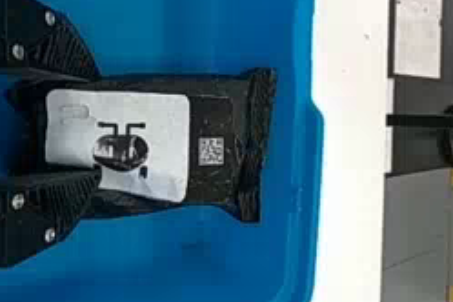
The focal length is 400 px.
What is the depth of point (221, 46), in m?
0.252
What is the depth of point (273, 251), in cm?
22.3
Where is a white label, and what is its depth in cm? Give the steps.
Pixel: (117, 130)
Endpoints: (46, 142), (187, 148)
Size in pixels = sqrt((187 - 46)^2 + (148 - 142)^2) = 141 px
Actual size: about 6.5 cm
Distance = focal length * actual size / size in pixels = 400 * 6.5 / 141 = 18.4 cm
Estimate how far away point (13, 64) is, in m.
0.141
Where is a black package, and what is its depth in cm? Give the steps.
Pixel: (168, 130)
Endpoints: (30, 145), (266, 145)
Size in pixels = 266 - 30 = 236 px
Actual size: about 11.8 cm
Distance = focal length * actual size / size in pixels = 400 * 11.8 / 236 = 20.0 cm
